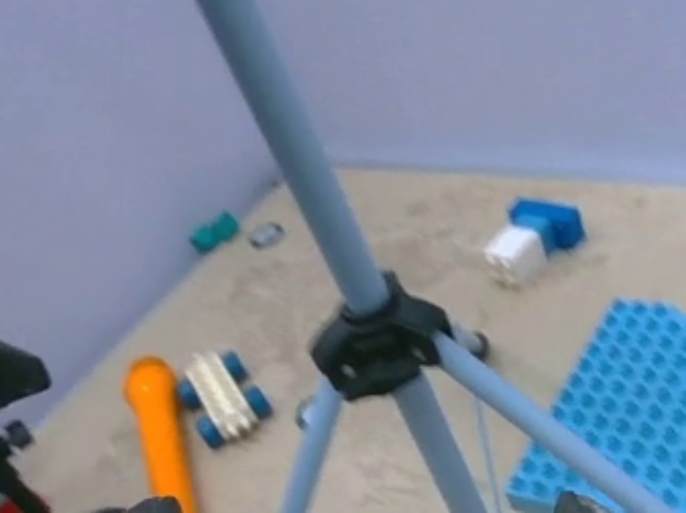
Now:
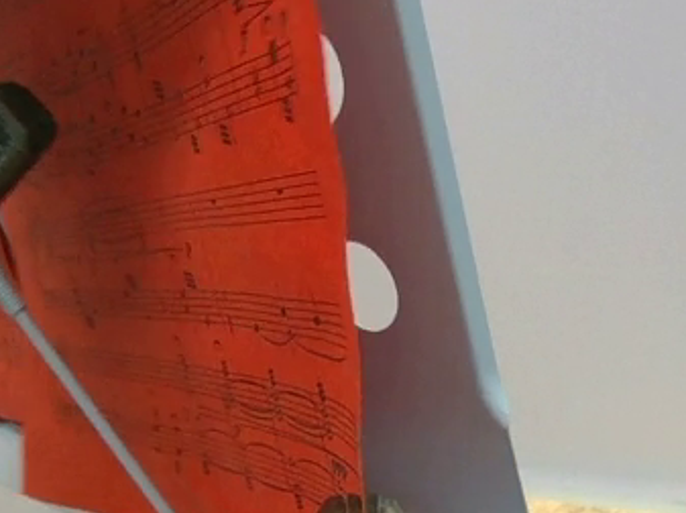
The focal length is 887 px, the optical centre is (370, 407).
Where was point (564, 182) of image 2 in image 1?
out of view
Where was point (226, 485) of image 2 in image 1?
out of view
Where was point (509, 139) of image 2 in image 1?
out of view
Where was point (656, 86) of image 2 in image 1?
out of view
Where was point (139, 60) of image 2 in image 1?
out of view
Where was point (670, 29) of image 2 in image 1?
out of view
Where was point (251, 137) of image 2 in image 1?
out of view
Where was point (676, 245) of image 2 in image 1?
out of view
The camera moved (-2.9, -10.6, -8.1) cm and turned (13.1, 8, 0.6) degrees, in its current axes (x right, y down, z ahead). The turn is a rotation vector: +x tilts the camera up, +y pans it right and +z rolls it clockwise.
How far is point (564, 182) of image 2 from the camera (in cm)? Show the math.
Same point in image 1: out of view, so can't triangulate
Depth by eye: about 73.1 cm
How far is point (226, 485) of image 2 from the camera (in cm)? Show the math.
Same point in image 1: out of view, so can't triangulate
Depth by eye: about 19.1 cm
